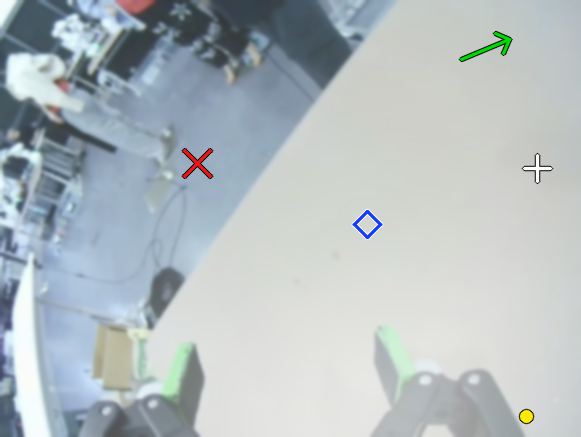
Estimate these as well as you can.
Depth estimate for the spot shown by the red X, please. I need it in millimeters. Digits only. 1859
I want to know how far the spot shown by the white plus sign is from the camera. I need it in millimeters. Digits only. 254
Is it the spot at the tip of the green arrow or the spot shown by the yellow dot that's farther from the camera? spot at the tip of the green arrow
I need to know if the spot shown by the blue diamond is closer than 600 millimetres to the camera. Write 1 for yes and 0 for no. 1
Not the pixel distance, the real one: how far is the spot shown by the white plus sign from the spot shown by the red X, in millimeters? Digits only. 1800
